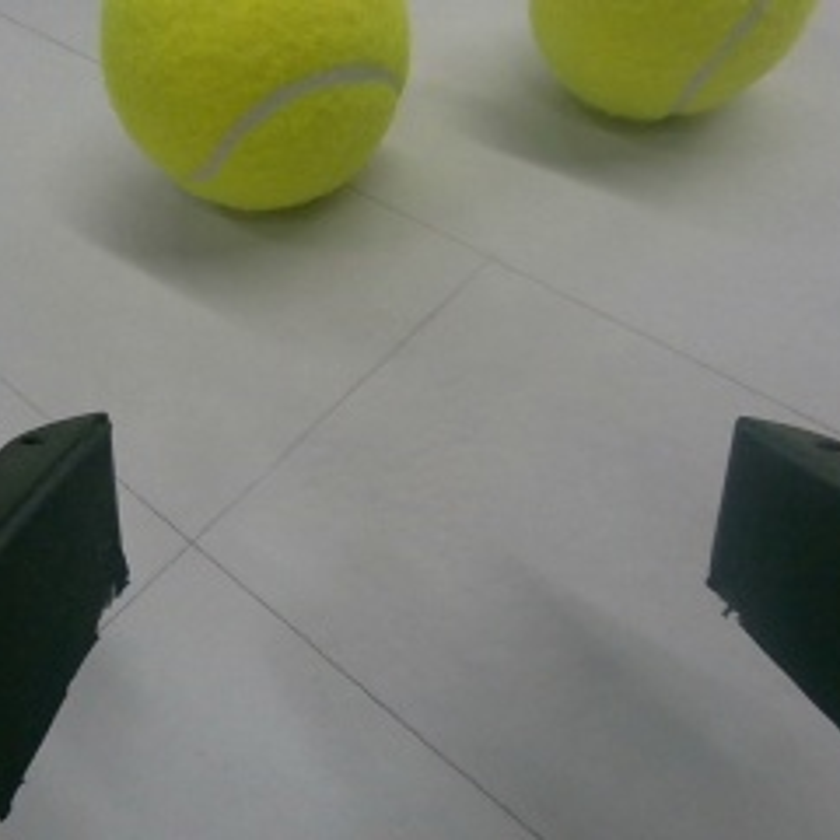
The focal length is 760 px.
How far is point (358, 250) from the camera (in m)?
0.177
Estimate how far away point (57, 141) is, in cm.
20.8
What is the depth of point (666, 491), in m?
0.137
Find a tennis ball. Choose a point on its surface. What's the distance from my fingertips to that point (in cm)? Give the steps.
Where the fingertips would meet: at (405, 463), depth ~ 11.2 cm
Tennis ball: at (257, 82), depth ~ 14.2 cm
Forward = object depth - fingertip depth = 14.2 - 11.2 = 3.0 cm
Right of the fingertips ~ -2.5 cm
Down from the fingertips ~ -6.9 cm
Total distance = sqrt(forward**2 + right**2 + down**2) = sqrt(3.0**2 + (-2.5)**2 + (-6.9)**2) = 7.9 cm
